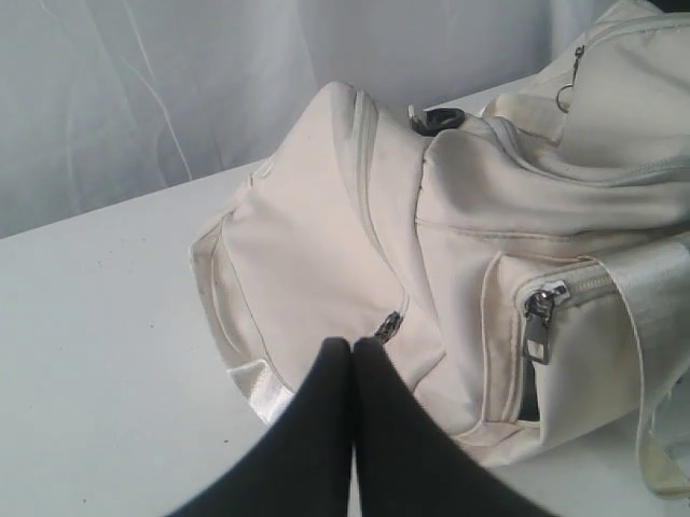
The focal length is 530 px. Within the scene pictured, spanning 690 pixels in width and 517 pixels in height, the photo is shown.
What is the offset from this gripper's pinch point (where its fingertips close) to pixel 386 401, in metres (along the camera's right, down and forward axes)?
(0.005, -0.005, -0.033)

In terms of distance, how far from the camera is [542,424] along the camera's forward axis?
232 mm

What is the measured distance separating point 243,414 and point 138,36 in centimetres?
51.9

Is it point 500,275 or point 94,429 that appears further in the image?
point 94,429

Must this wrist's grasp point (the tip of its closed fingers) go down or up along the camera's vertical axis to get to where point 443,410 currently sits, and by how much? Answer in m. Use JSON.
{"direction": "down", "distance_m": 0.055}

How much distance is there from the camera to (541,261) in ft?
0.707

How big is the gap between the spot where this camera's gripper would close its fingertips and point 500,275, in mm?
118

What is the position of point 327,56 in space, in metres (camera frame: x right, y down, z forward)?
(-0.023, -0.257, 0.767)

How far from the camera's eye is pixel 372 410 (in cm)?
8.5

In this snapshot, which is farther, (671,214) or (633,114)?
(633,114)

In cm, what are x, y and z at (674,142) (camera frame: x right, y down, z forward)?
(17.6, -4.9, 28.5)

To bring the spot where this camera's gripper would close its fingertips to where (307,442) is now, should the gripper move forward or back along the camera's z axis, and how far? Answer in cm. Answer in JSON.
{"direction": "back", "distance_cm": 4.4}

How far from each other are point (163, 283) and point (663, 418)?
40.6 cm

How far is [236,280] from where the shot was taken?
390 millimetres

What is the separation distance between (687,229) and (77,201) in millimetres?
725

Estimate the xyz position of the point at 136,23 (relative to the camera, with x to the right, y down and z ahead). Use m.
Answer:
(-0.255, -0.261, 0.661)

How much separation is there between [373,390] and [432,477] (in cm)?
2.5

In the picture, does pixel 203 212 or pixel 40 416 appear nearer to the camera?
pixel 40 416

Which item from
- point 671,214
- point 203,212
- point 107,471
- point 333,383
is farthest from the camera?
point 203,212

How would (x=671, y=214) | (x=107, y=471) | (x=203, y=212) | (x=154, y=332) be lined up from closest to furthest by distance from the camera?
1. (x=671, y=214)
2. (x=107, y=471)
3. (x=154, y=332)
4. (x=203, y=212)

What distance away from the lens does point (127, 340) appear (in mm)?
434

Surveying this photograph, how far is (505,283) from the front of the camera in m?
0.217

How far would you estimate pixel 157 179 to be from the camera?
759mm

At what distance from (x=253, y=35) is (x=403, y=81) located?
0.245m

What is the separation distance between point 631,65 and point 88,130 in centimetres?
62.3

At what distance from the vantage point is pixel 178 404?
0.369 metres

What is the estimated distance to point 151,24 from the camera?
0.668 m
